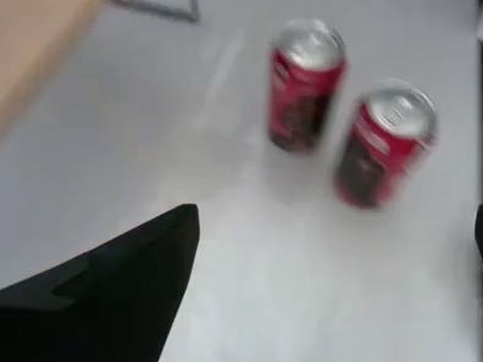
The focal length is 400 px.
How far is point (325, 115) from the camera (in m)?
0.356
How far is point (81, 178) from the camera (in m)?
0.367
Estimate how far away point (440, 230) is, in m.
0.376
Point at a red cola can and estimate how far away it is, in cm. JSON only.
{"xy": [309, 49], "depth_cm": 31.2}
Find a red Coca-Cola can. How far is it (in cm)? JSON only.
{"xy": [393, 131], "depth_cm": 28.3}
